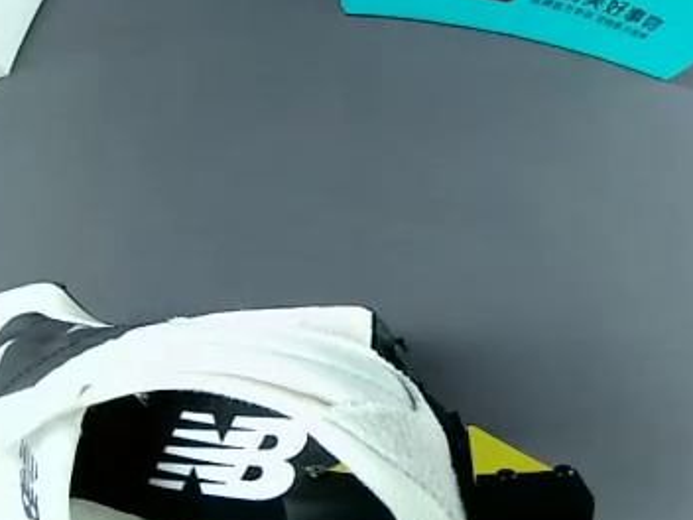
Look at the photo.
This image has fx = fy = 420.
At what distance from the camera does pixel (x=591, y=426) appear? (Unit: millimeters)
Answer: 298 millimeters
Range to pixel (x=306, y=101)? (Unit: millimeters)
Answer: 333 millimeters
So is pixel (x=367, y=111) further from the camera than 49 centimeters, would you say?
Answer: No
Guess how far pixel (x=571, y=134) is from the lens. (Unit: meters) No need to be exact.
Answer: 0.34 meters
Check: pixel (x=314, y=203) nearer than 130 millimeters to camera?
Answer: No
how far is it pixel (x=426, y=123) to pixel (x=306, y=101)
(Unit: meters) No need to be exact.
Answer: 0.10 meters
